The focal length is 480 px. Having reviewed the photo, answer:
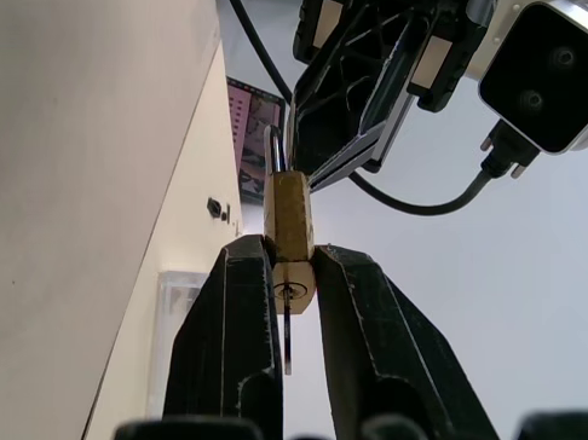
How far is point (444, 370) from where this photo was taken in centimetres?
6.6

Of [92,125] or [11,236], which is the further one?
[92,125]

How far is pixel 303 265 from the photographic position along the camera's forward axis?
0.100 metres

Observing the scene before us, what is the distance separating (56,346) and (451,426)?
0.767 ft

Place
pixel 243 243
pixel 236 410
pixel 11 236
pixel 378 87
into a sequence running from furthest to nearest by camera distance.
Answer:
pixel 11 236
pixel 378 87
pixel 243 243
pixel 236 410

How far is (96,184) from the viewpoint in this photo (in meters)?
0.281

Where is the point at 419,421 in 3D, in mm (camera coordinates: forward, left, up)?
(62, -16, -26)

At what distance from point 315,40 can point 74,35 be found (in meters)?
0.145

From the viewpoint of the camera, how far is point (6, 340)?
196mm

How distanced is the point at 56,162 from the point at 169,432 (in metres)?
0.212

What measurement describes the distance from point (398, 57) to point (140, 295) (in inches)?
11.36

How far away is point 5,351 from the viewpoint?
0.640 feet

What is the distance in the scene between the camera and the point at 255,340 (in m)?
0.065

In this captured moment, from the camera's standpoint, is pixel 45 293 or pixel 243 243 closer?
pixel 243 243

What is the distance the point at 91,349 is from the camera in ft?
0.930

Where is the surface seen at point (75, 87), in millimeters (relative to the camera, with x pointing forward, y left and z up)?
(248, 117, 71)

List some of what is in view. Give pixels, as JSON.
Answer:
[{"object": "key", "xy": [287, 336]}]

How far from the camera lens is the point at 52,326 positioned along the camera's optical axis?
0.777ft
